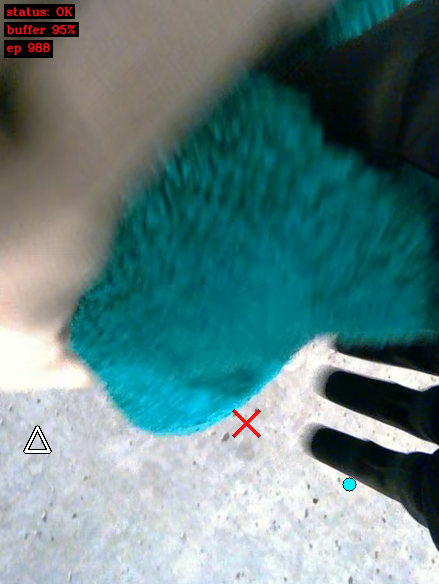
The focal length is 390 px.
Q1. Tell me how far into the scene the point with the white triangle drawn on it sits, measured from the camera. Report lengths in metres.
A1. That's 0.528 meters.

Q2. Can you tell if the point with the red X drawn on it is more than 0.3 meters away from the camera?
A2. yes

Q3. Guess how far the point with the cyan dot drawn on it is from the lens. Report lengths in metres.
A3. I'd say 0.510 meters.

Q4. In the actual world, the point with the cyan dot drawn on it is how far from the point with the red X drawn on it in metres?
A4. I'd say 0.157 meters.

